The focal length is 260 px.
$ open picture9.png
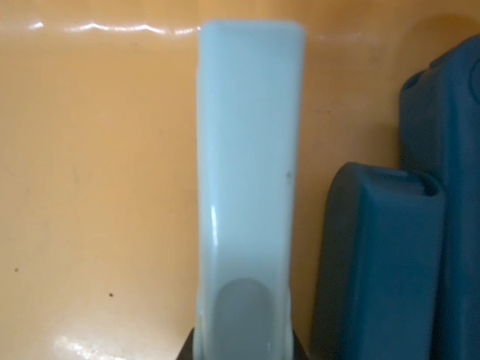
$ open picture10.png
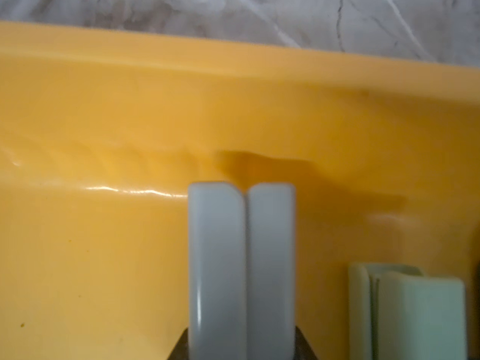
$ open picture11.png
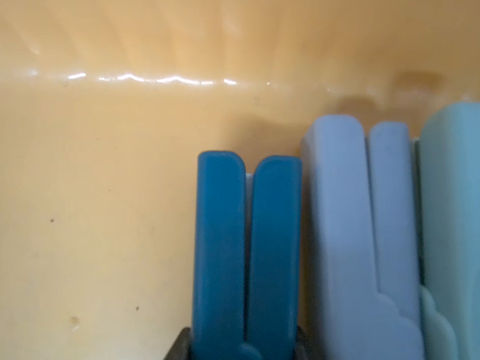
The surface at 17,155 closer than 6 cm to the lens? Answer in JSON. {"result": false}
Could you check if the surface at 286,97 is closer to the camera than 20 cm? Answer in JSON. {"result": true}
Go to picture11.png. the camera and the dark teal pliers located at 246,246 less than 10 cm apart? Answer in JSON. {"result": true}
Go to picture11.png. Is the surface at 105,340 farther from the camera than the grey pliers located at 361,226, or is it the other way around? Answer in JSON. {"result": "surface at 105,340"}
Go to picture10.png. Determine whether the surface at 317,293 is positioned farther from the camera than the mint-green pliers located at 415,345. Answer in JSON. {"result": true}
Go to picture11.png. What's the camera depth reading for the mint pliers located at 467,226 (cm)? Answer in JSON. {"result_cm": 7.6}
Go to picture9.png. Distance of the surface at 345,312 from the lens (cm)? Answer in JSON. {"result_cm": 7.5}
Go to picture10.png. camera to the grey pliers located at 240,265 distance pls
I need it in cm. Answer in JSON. {"result_cm": 6.9}
